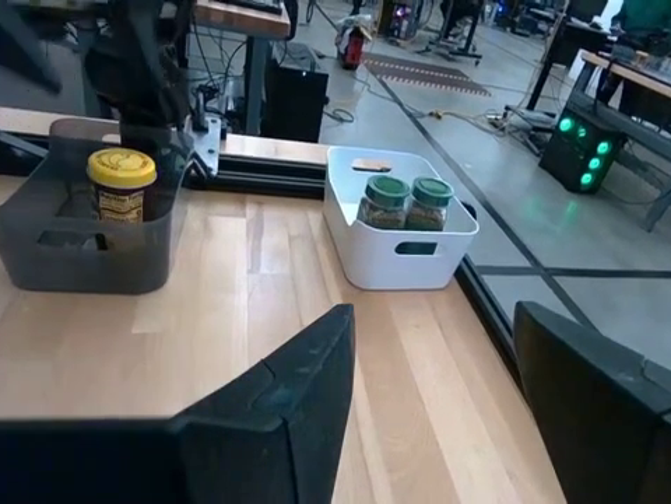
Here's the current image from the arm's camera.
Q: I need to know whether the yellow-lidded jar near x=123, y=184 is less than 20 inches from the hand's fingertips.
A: yes
